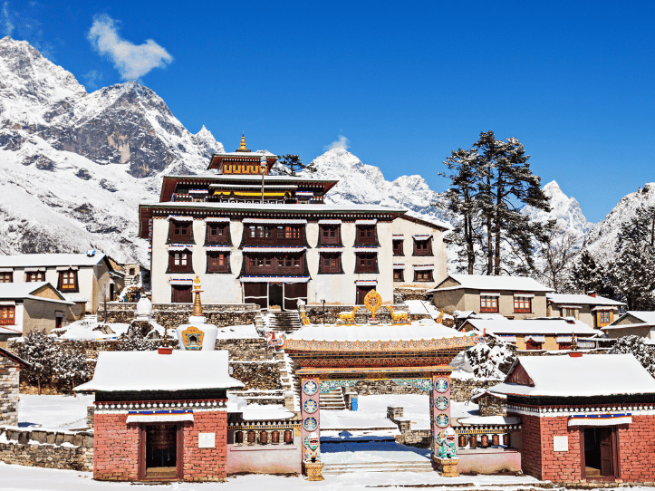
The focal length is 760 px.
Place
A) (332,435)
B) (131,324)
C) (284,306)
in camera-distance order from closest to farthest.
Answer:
(332,435)
(131,324)
(284,306)

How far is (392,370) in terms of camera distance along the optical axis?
22.2 meters

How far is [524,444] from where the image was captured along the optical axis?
869 inches

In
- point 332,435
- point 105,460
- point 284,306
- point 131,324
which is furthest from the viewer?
point 284,306

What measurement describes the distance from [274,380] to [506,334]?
54.3 feet

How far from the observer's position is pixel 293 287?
182ft

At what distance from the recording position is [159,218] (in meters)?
54.2

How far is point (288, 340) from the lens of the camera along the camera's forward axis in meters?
21.7

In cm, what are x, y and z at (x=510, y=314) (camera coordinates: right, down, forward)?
(1356, 515, 5581)

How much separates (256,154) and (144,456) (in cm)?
4517

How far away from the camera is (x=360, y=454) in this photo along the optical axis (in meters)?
23.2

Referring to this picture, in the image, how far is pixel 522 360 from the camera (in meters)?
22.5

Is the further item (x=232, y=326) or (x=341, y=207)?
(x=341, y=207)

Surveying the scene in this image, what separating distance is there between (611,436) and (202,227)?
38.1 metres

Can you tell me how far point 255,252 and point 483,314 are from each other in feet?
54.9

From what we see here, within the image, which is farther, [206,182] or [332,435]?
[206,182]

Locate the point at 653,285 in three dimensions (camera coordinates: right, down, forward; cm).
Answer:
(2712, 337, 6182)

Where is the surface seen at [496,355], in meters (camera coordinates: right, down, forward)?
(9.16, 5.99, 40.99)

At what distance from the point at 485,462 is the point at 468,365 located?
61.6 ft

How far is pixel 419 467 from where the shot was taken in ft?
72.1

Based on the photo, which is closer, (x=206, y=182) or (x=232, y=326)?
(x=232, y=326)

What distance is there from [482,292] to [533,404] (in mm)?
33982

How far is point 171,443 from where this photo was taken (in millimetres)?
23171
